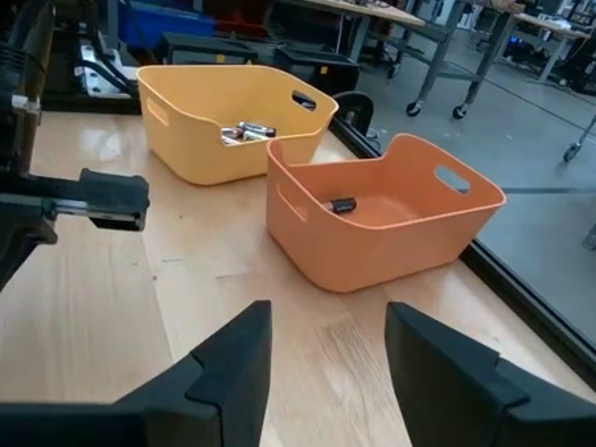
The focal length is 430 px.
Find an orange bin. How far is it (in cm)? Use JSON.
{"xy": [427, 226], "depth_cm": 33.0}
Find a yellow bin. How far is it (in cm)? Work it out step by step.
Pixel: (198, 98)
Endpoints: (145, 126), (328, 122)
Span in the image = sqrt((328 - 145)^2 + (126 - 122)^2) = 183 px
Real span ≈ 20.2 cm
Depth = focal length * real span / span in the image = 430 * 20.2 / 183 = 47.5 cm
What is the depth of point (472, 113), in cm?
406.9
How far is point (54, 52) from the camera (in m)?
0.48
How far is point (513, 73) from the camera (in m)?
5.33
